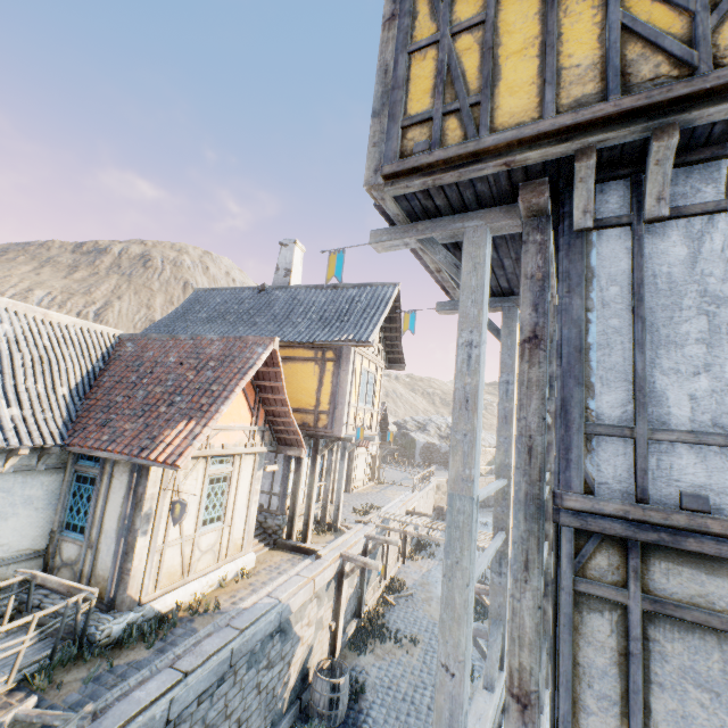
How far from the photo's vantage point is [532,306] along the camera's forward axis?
140 inches

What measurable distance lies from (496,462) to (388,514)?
12.7 meters

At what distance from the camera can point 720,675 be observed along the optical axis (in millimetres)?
2389

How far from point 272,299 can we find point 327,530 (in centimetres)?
980

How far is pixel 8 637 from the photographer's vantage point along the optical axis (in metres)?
6.40

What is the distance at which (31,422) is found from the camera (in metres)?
7.34

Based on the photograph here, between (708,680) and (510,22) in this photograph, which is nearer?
(708,680)

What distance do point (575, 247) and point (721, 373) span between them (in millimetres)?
1462

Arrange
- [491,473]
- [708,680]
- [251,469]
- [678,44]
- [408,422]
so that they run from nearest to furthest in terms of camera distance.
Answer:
[708,680]
[678,44]
[251,469]
[491,473]
[408,422]

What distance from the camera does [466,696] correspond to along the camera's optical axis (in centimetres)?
335

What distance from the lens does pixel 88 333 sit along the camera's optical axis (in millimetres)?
10195

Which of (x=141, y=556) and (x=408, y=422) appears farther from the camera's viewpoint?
(x=408, y=422)

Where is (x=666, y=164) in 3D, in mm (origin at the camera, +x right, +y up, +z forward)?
(2353, 1555, 2836)

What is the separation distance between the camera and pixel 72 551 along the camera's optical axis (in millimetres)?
7586

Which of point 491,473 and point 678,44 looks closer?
point 678,44

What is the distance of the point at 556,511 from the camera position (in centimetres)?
301

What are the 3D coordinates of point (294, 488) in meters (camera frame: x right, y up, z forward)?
(-2.45, -4.36, 12.74)

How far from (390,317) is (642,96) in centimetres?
1254

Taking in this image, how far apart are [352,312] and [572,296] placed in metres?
10.7

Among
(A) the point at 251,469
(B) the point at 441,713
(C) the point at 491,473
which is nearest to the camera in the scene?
(B) the point at 441,713

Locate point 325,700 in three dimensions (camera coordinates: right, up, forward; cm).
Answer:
(-98, -861, 932)

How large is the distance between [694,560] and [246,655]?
8.29 meters

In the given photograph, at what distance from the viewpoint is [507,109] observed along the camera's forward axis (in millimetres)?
3234
